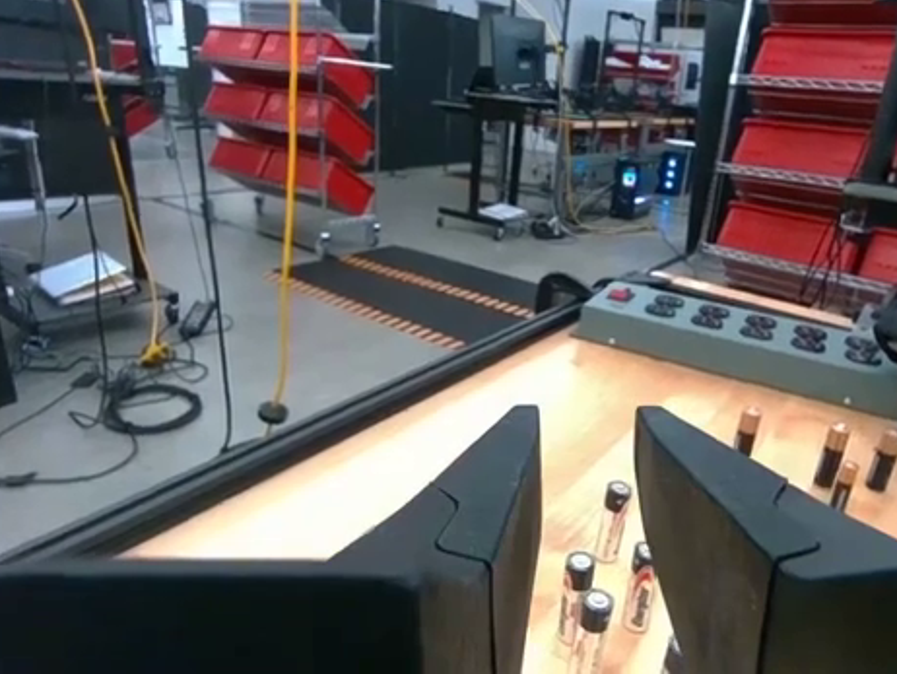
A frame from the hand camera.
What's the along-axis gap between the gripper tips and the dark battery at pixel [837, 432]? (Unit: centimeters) 31.4 cm
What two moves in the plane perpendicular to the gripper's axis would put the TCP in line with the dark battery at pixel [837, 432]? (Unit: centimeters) right 21.3 cm, down 17.3 cm
